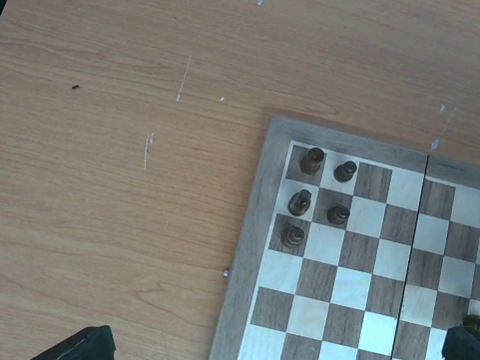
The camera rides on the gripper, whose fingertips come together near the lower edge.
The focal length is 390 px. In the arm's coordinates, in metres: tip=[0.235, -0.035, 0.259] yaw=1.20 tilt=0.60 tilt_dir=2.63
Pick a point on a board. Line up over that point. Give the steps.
Board: at (325, 358)
Going straight down, the gripper lands at: (252, 296)
Gap right in the picture ≈ 0.060 m
Gap up in the picture ≈ -0.049 m
Picture right, in the arm's axes = (cos(yaw), sin(yaw)) = (cos(1.20), sin(1.20)) = (0.362, 0.932)
Picture up, in the arm's axes = (-sin(yaw), cos(yaw)) = (-0.932, 0.362)
Move = gap right * picture right + gap up * picture up = 0.060 * (0.362, 0.932) + (-0.049) * (-0.932, 0.362) = (0.067, 0.038) m
New position = tip + move = (0.235, -0.035) + (0.067, 0.038) = (0.302, 0.003) m
Length of the move = sqrt(0.067^2 + 0.038^2) = 0.077 m
Lined up before moving (within 0.02 m)? 0.077 >= 0.02, so no
